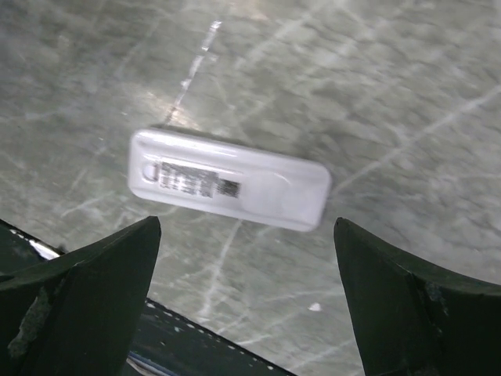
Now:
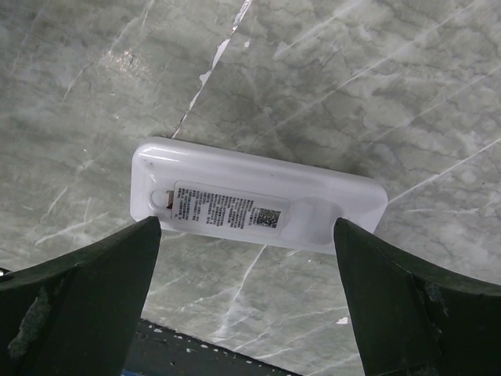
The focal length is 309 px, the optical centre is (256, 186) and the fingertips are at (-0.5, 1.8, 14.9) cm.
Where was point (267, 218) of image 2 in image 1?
[229, 189]
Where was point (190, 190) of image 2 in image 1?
[171, 164]
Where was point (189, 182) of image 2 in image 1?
[171, 157]
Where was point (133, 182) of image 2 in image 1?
[130, 159]
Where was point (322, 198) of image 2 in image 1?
[273, 174]
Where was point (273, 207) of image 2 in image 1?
[233, 179]
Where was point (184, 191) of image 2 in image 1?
[166, 164]
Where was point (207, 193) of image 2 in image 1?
[183, 166]
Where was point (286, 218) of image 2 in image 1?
[245, 190]
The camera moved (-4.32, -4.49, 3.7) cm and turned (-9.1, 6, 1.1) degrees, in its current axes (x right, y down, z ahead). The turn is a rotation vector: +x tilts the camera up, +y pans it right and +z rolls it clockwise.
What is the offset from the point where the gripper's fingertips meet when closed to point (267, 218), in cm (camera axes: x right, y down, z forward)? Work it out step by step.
In image 1: (229, 189)
Lens distortion: small
Corrected for the turn = (229, 189) rotated by (9.1, -6, -1.1) degrees = (195, 140)
Parallax in y = 140 - 218 = -78 px
Pixels from centre = 140 - 186 = -46 px
Depth = (focal length · move down - pixels from centre · move ahead) / parallax = (309 · (-4.49) - (-46) · 3.7) / (-78) = (-1387.41 - (-170.2)) / (-78) = -1217.21 / (-78) = 15.6 cm
Right of the camera = (x - centre x) · depth / focal length = (267 - 256) · 15.6 / 309 = 0.6 cm
Down from the camera = (y - centre y) · depth / focal length = (218 - 186) · 15.6 / 309 = 1.6 cm
Offset = (right, down, depth) - fingertips = (0.6, 1.6, 15.6) - (-0.5, 1.8, 14.9) = (1.1, -0.2, 0.7) cm
Between the fingers? maybe
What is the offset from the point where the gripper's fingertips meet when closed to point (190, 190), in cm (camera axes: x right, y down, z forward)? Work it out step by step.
In image 1: (171, 164)
Lens distortion: small
Corrected for the turn = (171, 164) rotated by (9.1, -6, -1.1) degrees = (131, 114)
Parallax in y = 114 - 190 = -76 px
Pixels from centre = 114 - 186 = -72 px
Depth = (focal length · move down - pixels from centre · move ahead) / parallax = (309 · (-4.49) - (-72) · 3.7) / (-76) = (-1387.41 - (-266.4)) / (-76) = -1121.01 / (-76) = 14.8 cm
Right of the camera = (x - centre x) · depth / focal length = (190 - 256) · 14.8 / 309 = -3.2 cm
Down from the camera = (y - centre y) · depth / focal length = (190 - 186) · 14.8 / 309 = 0.2 cm
Offset = (right, down, depth) - fingertips = (-3.2, 0.2, 14.8) - (-0.5, 1.8, 14.9) = (-2.7, -1.6, -0.1) cm
Between the fingers? maybe
